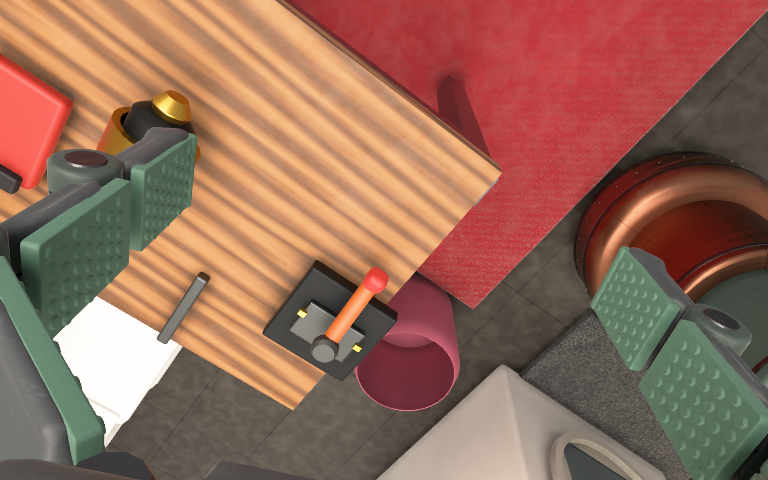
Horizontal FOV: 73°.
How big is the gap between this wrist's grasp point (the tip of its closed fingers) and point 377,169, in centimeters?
49.1

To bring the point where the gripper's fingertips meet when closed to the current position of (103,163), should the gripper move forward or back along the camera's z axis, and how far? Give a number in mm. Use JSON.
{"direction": "back", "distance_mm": 46}

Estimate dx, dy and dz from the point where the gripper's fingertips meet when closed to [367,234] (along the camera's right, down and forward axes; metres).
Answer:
(-0.029, -0.002, 0.523)

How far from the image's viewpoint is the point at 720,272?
3.411 ft

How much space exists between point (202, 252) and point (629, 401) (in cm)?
157.0

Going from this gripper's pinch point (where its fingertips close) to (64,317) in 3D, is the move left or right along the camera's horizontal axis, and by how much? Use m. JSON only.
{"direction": "left", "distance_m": 0.074}

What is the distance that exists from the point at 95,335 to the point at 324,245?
1.09m

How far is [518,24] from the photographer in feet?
4.18

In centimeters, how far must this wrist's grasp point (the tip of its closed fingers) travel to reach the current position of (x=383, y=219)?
51.3

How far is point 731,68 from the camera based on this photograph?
130.7cm

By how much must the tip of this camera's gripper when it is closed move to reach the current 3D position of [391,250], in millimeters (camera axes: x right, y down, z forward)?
(3, 19, 531)

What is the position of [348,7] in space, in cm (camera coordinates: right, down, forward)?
(-8.8, -57.3, 128.6)

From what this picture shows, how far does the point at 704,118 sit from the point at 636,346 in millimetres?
1477

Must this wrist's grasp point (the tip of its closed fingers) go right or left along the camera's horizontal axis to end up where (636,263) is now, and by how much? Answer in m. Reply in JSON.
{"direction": "right", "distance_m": 0.070}

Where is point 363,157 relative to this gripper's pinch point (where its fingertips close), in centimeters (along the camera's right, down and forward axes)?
(-3.3, -9.8, 47.8)

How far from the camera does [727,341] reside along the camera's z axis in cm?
13.1

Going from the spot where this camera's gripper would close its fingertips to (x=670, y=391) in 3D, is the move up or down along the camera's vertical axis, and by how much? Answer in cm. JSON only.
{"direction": "down", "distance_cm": 4.3}

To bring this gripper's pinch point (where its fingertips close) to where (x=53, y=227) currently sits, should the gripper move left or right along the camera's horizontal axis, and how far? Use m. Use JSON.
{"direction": "left", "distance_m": 0.070}

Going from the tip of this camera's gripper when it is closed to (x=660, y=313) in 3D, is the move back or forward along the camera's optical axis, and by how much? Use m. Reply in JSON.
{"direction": "back", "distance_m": 0.027}

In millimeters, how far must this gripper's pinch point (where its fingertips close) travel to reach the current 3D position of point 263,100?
508
